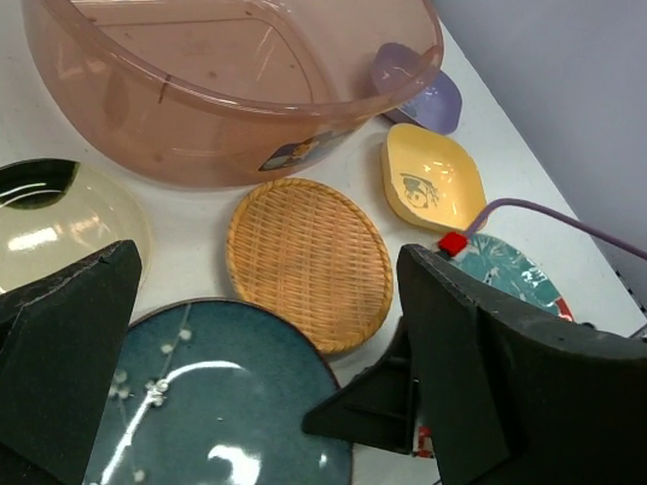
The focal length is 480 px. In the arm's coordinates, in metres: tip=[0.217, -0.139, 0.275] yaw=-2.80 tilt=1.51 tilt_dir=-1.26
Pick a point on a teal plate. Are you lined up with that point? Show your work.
Teal plate: pixel (217, 381)
Going straight down, the gripper lands at: (125, 405)
Gap right in the image ≈ 0.066 m
Gap up in the image ≈ 0.023 m
Image right, in the arm's axes = (cos(yaw), sin(yaw)) = (cos(-2.80), sin(-2.80)) = (-0.942, -0.335)
Image up, in the arm's axes = (-sin(yaw), cos(yaw)) = (0.335, -0.942)
Move = gap right × image right + gap up × image up = 0.066 × (-0.942, -0.335) + 0.023 × (0.335, -0.942) = (-0.054, -0.044) m
Goal = tip + move = (0.217, -0.139) + (-0.054, -0.044) = (0.163, -0.183) m
Length of the move = √((-0.054)² + (-0.044)²) = 0.070 m
Lined up (within 0.02 m)? 0.070 ≥ 0.02, so no
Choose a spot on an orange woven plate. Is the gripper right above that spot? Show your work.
Orange woven plate: pixel (307, 252)
Going straight down, the gripper lands at: (125, 405)
Gap right in the image ≈ 0.147 m
Gap up in the image ≈ 0.157 m
Image right, in the arm's axes = (cos(yaw), sin(yaw)) = (cos(-2.80), sin(-2.80)) = (-0.942, -0.335)
Image up, in the arm's axes = (-sin(yaw), cos(yaw)) = (0.335, -0.942)
Move = gap right × image right + gap up × image up = 0.147 × (-0.942, -0.335) + 0.157 × (0.335, -0.942) = (-0.086, -0.197) m
Goal = tip + move = (0.217, -0.139) + (-0.086, -0.197) = (0.131, -0.336) m
Length of the move = √((-0.086)² + (-0.197)²) = 0.215 m
Lined up (within 0.02 m)? 0.215 ≥ 0.02, so no
